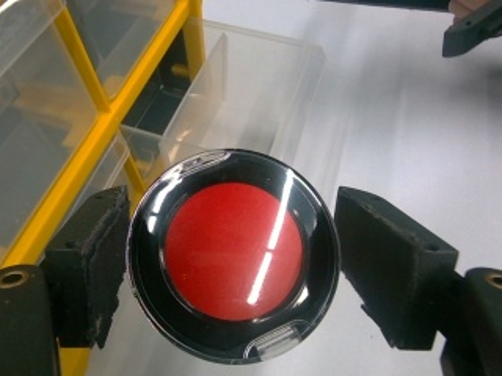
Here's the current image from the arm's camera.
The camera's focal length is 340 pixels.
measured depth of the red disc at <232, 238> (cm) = 8.5
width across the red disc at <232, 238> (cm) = 3.4
